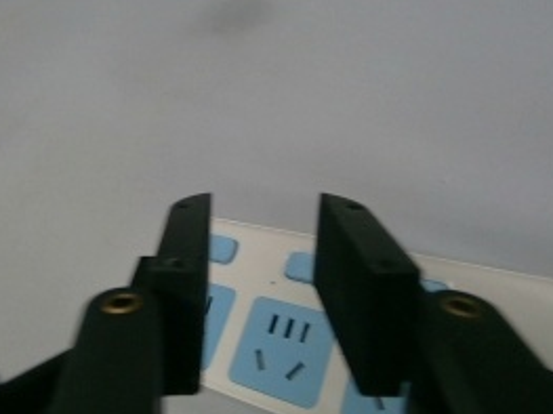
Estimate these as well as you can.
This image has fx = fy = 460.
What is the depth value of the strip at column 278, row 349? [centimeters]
Roughly 17.0 centimeters from the viewpoint.
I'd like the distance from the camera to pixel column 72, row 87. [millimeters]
It's about 345 millimeters away.
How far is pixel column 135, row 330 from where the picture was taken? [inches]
Close to 2.5 inches.
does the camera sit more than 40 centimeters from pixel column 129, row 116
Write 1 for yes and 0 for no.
0
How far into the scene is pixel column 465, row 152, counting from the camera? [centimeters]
22.7 centimeters, roughly.
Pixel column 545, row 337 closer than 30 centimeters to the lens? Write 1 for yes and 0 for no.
1
